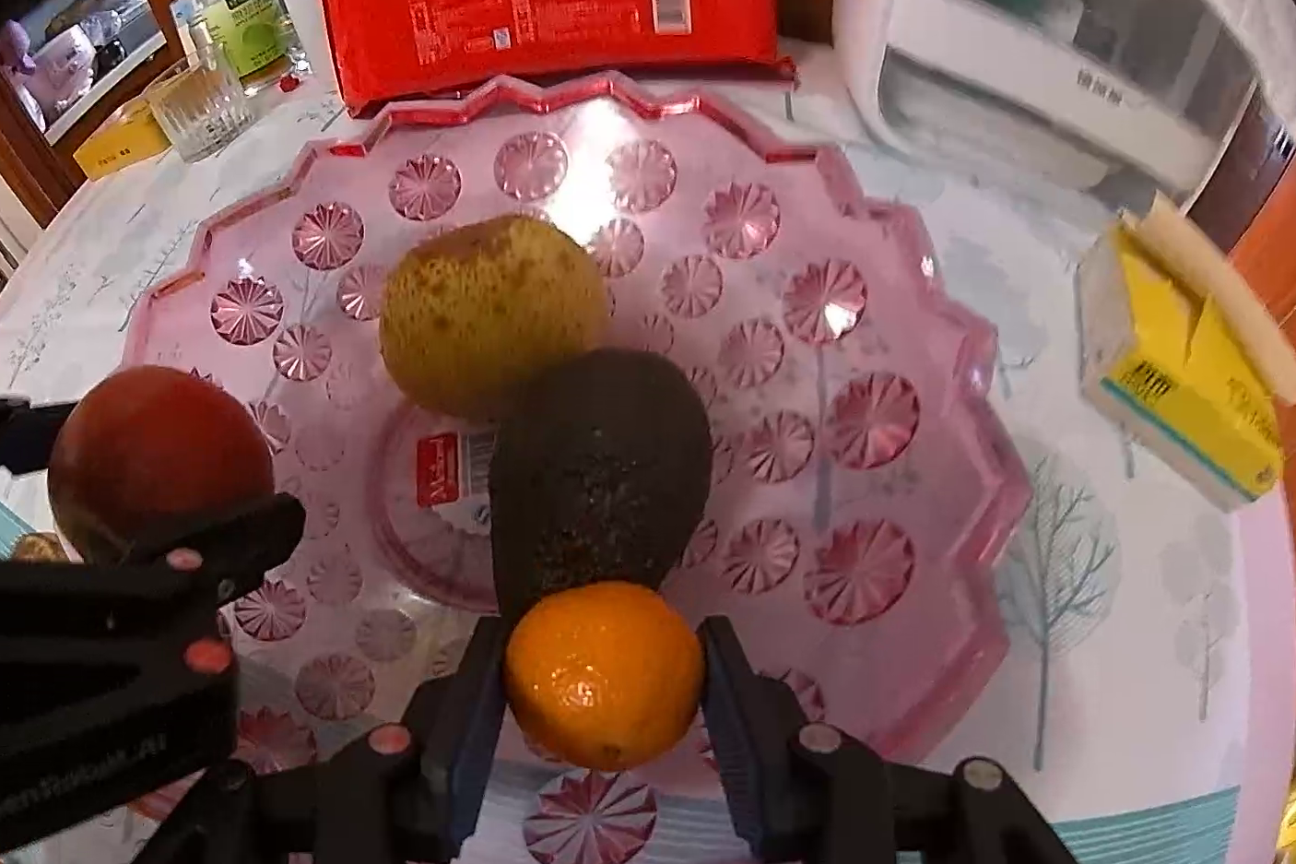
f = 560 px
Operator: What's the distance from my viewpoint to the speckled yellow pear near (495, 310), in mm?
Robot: It's roughly 144 mm from the lens.
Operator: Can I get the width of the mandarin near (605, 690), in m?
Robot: 0.038 m, roughly.
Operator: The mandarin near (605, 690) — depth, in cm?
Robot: Somewhere near 9.6 cm.
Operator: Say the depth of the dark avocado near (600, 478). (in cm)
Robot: Approximately 12.5 cm.
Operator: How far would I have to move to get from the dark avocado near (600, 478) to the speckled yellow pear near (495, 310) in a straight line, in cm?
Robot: About 5.6 cm.
